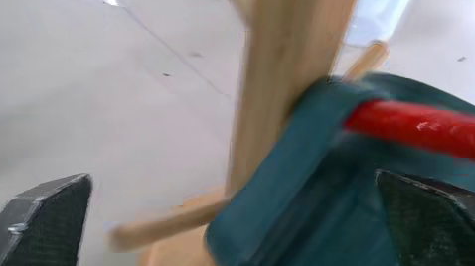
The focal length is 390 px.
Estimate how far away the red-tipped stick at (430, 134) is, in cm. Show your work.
Real span: about 1.0 cm
Edge pixels: (428, 149), (436, 110)
Span in pixels = sqrt((436 - 428)^2 + (149 - 110)^2) = 40 px
Distance = focal length * real span / span in pixels = 390 * 1.0 / 40 = 9.8 cm
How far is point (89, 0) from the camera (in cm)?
46.4
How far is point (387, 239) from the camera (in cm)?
11.7
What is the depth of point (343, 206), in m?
0.123
